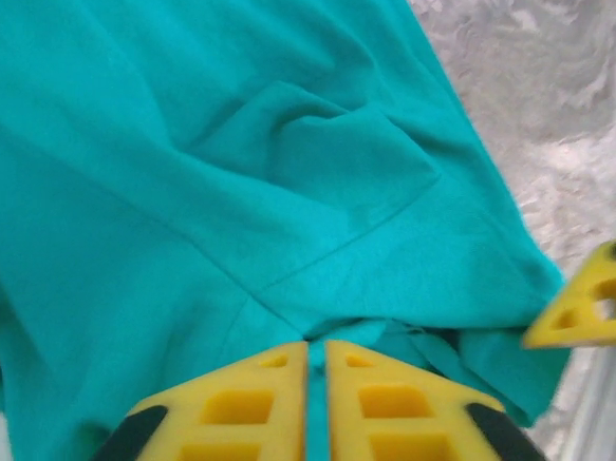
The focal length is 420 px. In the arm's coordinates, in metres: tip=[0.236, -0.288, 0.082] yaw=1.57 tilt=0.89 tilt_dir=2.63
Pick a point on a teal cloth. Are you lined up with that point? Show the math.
Teal cloth: pixel (280, 210)
Spot straight below the gripper: (250, 356)
Gap right in the image ≈ 0.006 m
Gap up in the image ≈ 0.045 m
Image right, in the arm's axes = (cos(yaw), sin(yaw)) = (cos(1.57), sin(1.57)) = (0.001, 1.000)
Image up, in the arm's axes = (-sin(yaw), cos(yaw)) = (-1.000, 0.001)
Move = gap right × image right + gap up × image up = 0.006 × (0.001, 1.000) + 0.045 × (-1.000, 0.001) = (-0.045, 0.006) m
New position = tip + move = (0.236, -0.288) + (-0.045, 0.006) = (0.191, -0.282) m
Length of the move = √((-0.045)² + 0.006²) = 0.045 m
Lined up (within 0.02 m)? 0.045 ≥ 0.02, so no
